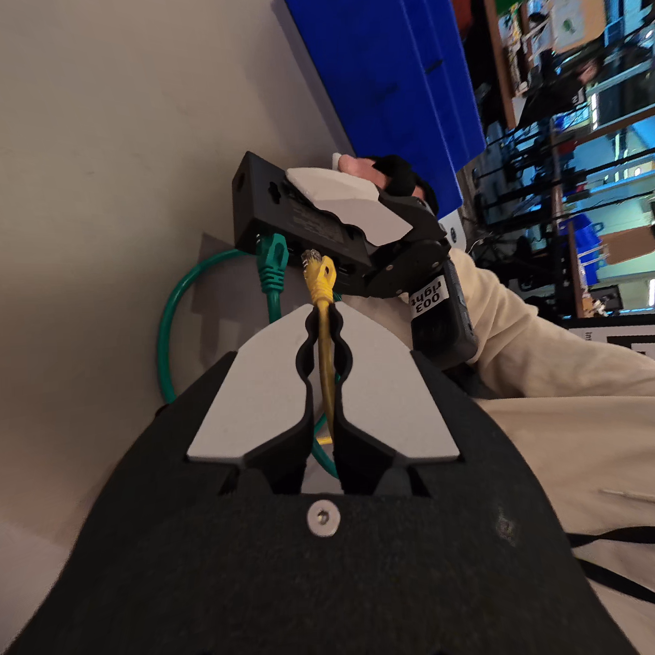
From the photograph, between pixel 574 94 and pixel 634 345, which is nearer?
pixel 634 345

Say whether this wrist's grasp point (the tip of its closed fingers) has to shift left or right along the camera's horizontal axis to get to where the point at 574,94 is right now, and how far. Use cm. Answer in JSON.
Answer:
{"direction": "right", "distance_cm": 229.0}

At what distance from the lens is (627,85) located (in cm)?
450.1

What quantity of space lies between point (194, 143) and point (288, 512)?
0.777 ft

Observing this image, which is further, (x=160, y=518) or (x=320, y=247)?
(x=320, y=247)

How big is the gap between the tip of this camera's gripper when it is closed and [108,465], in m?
0.141

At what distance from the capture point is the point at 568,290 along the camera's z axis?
1.832 m

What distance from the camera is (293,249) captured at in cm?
15.6

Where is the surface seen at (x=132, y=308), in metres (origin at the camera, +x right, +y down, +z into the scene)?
(-0.113, -0.011, 0.160)

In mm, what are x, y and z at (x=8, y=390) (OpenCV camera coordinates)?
(-142, 28, 123)

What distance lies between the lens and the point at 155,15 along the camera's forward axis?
18.4 cm

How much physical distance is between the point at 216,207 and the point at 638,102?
288.80 inches

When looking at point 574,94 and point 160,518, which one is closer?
point 160,518

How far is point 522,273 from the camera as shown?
268.3cm

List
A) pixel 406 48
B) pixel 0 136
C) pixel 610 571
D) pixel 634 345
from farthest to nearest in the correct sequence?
1. pixel 634 345
2. pixel 610 571
3. pixel 406 48
4. pixel 0 136

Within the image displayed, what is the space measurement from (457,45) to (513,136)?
20.712 feet

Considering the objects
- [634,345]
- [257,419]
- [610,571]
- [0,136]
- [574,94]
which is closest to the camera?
[257,419]

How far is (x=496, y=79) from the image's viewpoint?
1.238 metres

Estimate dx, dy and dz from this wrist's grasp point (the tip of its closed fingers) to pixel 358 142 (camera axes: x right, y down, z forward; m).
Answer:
(0.039, -0.214, 0.189)

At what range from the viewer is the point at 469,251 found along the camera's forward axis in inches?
116.71

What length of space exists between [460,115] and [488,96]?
138.0 centimetres

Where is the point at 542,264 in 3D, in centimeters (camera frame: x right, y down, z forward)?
(206.4, -60.7, 263.7)

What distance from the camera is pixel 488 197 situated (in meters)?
3.890

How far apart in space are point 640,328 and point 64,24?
96.9 cm

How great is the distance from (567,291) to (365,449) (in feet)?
7.849

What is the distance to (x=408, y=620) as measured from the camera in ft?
0.126

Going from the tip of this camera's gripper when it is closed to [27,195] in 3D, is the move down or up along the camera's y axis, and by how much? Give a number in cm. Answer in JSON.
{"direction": "up", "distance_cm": 5.4}
